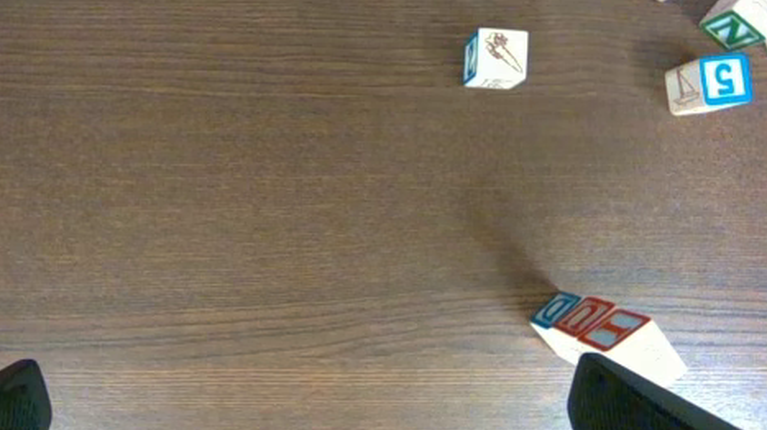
- how far sideways is the blue-and-white cube at (711, 82) from the tool tip
- right: 9.7 inches
- The blue-and-white cube at (711, 82) — how far ahead of the fingertips along the approach axis?
- 10.0 inches
